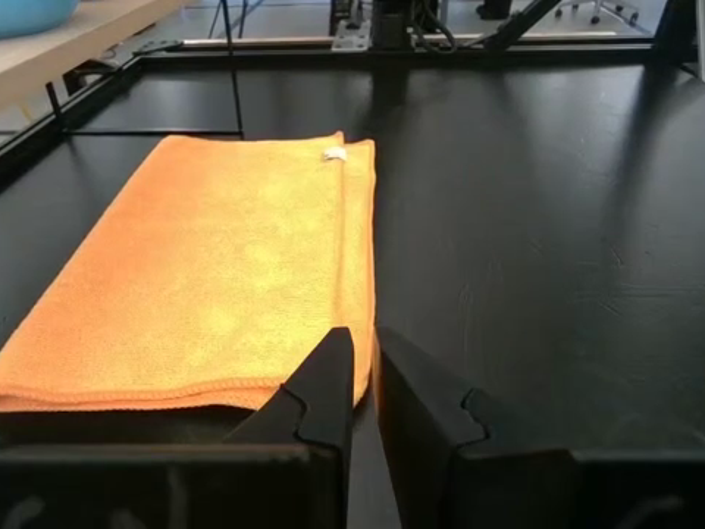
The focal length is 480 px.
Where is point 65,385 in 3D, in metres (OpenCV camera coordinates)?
(-0.142, 0.060, 0.224)

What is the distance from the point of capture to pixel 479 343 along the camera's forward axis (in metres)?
0.258

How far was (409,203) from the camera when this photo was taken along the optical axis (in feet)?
1.221

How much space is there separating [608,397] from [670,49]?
0.601 m

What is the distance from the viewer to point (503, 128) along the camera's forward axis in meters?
0.481

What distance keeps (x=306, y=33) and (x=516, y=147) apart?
477 millimetres

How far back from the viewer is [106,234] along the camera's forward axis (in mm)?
327

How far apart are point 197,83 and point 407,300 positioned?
1.596ft

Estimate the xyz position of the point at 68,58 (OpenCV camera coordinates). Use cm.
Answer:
(-13.4, -9.8, 21.5)

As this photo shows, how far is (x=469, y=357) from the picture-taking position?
0.823 ft

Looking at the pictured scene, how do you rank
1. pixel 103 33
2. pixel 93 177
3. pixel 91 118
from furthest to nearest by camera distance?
pixel 91 118 > pixel 93 177 > pixel 103 33

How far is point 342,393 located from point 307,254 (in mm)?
238

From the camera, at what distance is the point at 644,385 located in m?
0.237

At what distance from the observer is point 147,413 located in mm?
221

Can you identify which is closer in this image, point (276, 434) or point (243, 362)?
point (276, 434)

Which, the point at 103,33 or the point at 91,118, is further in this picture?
the point at 91,118

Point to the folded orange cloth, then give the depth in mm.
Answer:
[200, 279], 290 mm

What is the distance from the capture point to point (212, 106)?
0.548 m
